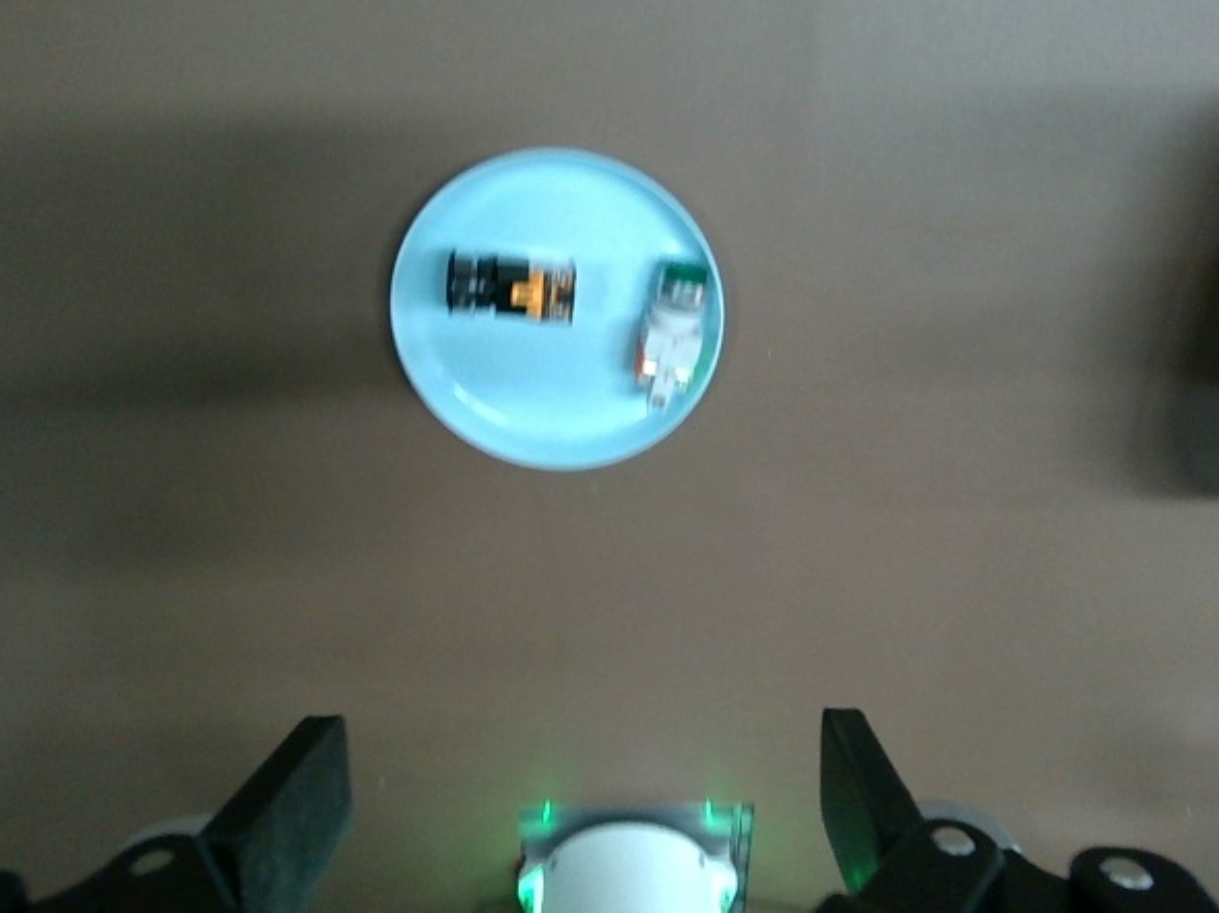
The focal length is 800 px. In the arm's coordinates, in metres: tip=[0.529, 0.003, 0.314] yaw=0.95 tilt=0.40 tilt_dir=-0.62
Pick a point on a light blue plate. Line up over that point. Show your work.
Light blue plate: at (544, 395)
Going straight down, the gripper lands at: (618, 270)
Gap right in the image: about -0.046 m
Gap up in the image: about -0.075 m
Image right, in the arm's axes = (cos(yaw), sin(yaw)) = (cos(0.95), sin(0.95)) = (0.582, 0.813)
Image up, in the arm's axes = (-sin(yaw), cos(yaw)) = (-0.813, 0.582)
Move = gap right * image right + gap up * image up = -0.046 * (0.582, 0.813) + (-0.075) * (-0.813, 0.582) = (0.034, -0.081) m
Target = tip + move = (0.529, 0.003) + (0.034, -0.081) = (0.563, -0.078) m
Length of the move = sqrt(0.034^2 + (-0.081)^2) = 0.088 m
Lined up already (within 0.02 m)? 0.088 >= 0.02, so no
